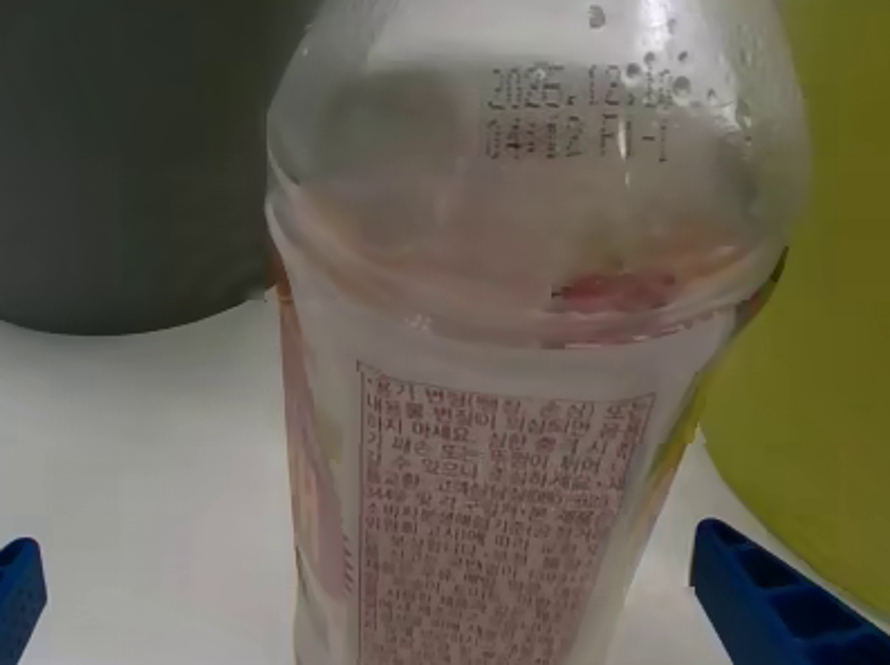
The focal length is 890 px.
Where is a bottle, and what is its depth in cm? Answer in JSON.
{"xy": [512, 207], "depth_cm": 8.8}
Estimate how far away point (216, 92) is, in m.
0.248
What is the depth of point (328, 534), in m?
0.136
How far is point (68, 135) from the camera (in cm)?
23.6
